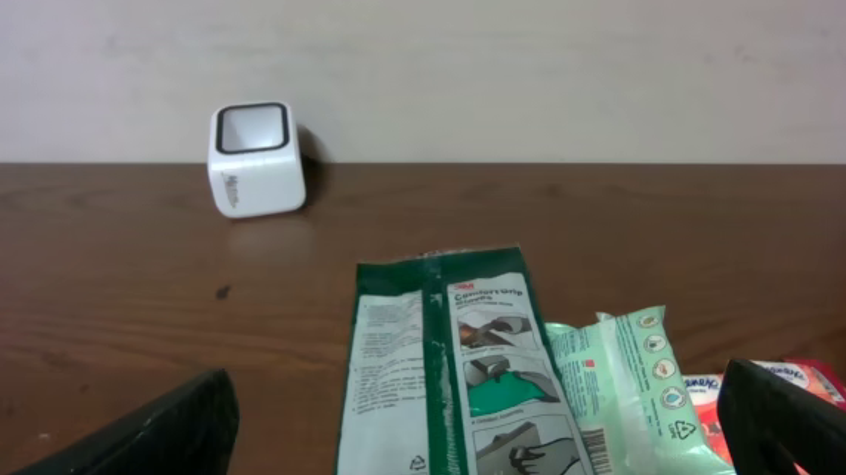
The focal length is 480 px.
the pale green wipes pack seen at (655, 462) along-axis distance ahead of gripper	9 cm
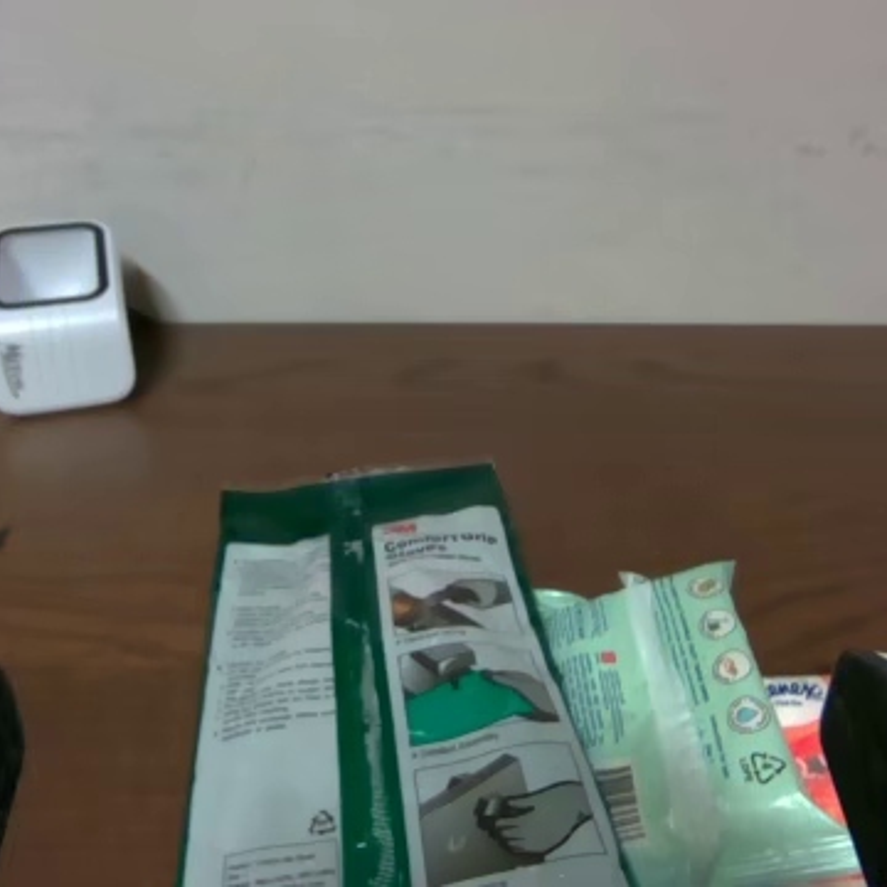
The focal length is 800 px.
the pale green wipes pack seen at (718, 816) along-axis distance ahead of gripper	9 cm
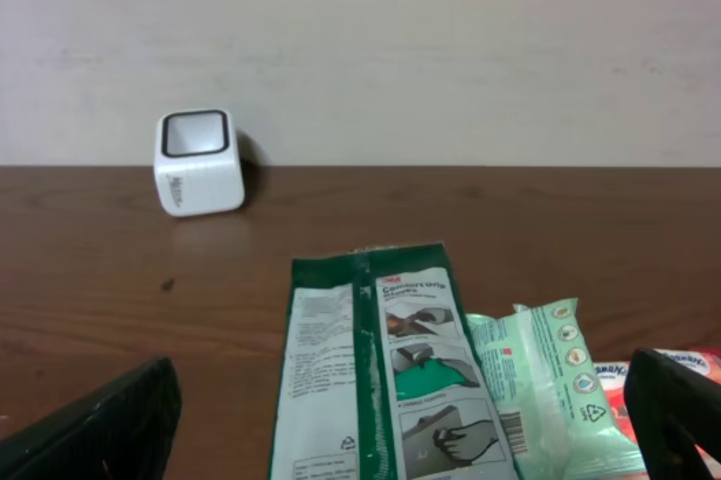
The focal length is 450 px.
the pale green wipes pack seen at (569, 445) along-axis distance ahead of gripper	9 cm
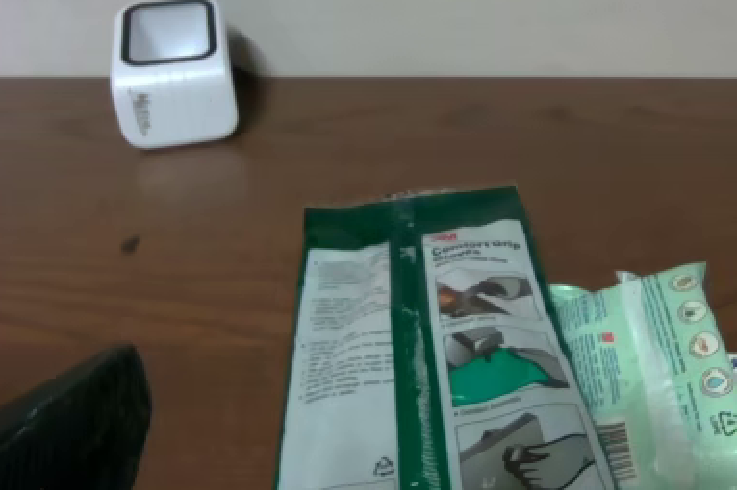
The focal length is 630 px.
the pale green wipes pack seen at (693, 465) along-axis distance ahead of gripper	9 cm
